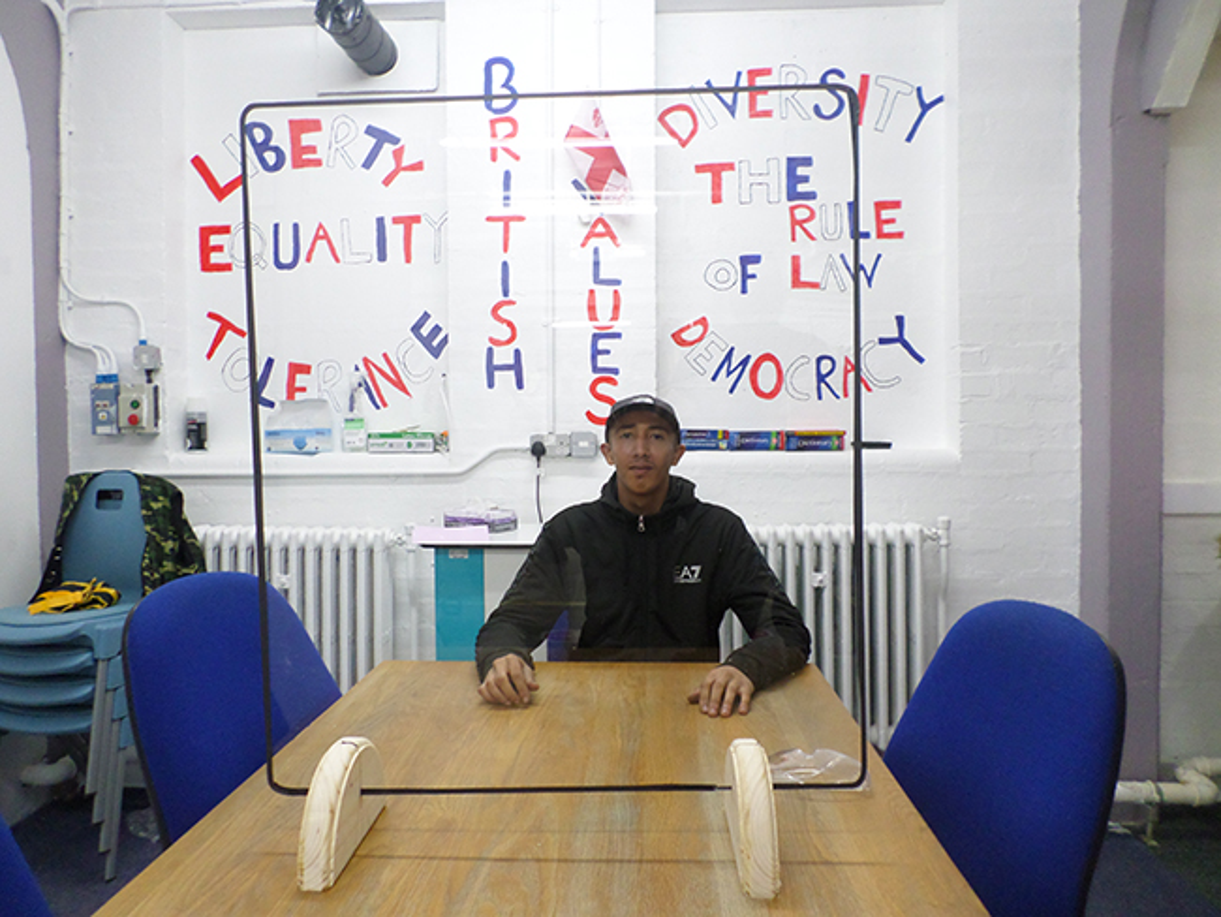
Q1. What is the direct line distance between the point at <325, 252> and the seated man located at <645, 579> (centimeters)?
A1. approx. 106.8 centimeters

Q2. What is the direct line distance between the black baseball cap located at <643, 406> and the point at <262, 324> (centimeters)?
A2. approx. 91.4 centimeters

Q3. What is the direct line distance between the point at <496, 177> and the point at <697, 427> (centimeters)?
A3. approx. 74.4 centimeters

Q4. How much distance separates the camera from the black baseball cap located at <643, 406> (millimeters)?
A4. approx. 1956 millimeters

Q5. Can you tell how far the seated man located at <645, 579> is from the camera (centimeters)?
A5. approx. 191.8 centimeters

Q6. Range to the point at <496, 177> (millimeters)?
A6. approx. 1896 millimeters

